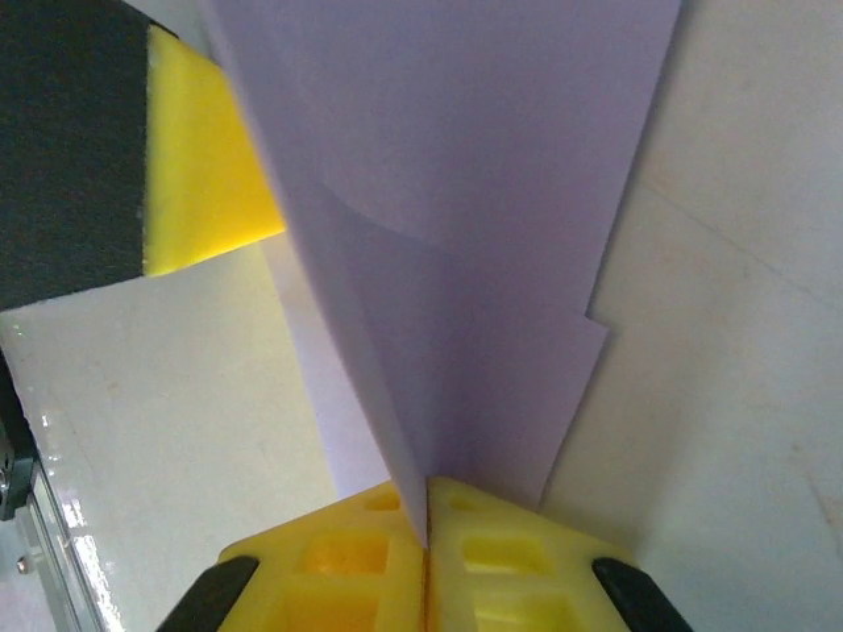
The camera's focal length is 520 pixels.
I can touch the paper at (445,144) with my fingertips by moving 0.00 m right, 0.06 m up and 0.02 m forward.
